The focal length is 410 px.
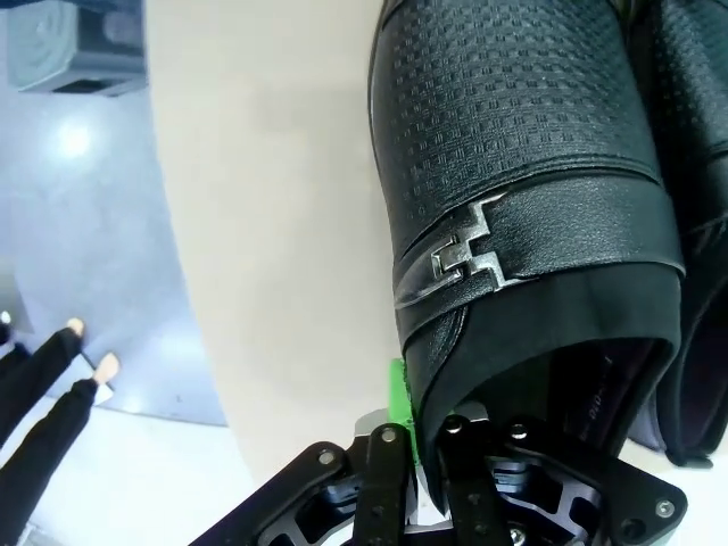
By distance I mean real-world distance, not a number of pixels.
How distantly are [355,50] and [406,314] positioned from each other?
12.0cm

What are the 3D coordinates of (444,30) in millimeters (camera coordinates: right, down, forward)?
(21, -79, 105)

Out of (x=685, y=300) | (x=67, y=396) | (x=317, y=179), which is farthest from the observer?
(x=67, y=396)

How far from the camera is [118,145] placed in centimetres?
103.0

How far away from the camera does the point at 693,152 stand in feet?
0.36

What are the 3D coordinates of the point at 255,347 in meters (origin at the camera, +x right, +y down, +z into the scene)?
(-0.068, 0.031, 0.230)

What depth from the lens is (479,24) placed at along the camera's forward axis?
0.335ft

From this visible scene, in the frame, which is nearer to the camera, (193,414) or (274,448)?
(274,448)

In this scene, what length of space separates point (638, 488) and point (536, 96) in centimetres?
10.3

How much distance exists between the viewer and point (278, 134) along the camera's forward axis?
0.575 ft

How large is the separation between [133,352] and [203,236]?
1472 millimetres

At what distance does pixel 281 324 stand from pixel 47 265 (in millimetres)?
1585

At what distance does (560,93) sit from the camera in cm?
9.7

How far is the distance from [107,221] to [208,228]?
1.25 metres

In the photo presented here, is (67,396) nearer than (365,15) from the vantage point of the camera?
No

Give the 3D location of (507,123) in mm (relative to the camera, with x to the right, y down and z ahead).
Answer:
(36, -45, 99)

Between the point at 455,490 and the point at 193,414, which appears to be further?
the point at 193,414

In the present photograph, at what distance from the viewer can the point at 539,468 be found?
0.09 metres

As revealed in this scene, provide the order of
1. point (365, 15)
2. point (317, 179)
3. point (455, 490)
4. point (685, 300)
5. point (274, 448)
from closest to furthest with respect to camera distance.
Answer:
point (455, 490)
point (685, 300)
point (365, 15)
point (317, 179)
point (274, 448)

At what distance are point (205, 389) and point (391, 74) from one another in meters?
1.52

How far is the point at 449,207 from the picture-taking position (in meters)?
0.11

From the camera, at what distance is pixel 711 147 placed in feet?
0.34

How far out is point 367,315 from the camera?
0.22 meters
